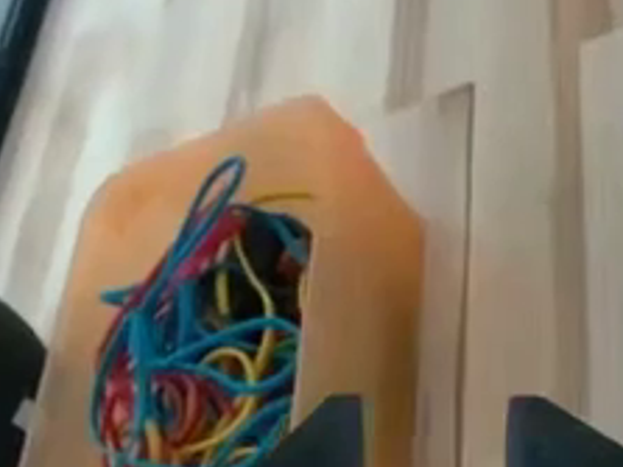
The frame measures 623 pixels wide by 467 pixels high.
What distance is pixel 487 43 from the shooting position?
364 mm

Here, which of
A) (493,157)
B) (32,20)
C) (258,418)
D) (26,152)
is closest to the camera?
(258,418)

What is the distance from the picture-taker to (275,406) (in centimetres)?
28.9

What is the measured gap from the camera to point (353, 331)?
11.04 inches

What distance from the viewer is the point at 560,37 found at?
1.114ft

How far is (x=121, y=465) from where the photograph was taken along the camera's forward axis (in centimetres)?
31.1

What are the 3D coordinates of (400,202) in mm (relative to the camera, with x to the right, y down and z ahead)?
(33, -11, 330)

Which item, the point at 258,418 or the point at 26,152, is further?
the point at 26,152

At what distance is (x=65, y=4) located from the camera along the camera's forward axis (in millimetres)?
655

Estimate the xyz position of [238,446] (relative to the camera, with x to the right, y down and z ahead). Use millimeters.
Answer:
(-23, 68, 289)

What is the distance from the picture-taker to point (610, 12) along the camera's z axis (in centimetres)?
33.0

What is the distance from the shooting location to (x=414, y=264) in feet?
1.073

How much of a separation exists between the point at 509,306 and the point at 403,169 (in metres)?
0.085

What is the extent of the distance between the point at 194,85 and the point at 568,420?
0.419m

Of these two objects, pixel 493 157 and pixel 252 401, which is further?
pixel 493 157

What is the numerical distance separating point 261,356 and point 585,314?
0.348 feet

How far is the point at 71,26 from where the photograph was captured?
24.80 inches

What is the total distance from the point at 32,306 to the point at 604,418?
1.100ft

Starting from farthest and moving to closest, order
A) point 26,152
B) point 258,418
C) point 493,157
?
point 26,152 → point 493,157 → point 258,418

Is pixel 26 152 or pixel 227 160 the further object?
pixel 26 152

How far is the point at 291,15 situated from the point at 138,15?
0.147 metres

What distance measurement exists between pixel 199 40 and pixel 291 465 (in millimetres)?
449

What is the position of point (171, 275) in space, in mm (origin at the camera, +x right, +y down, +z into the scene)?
(-50, 16, 330)
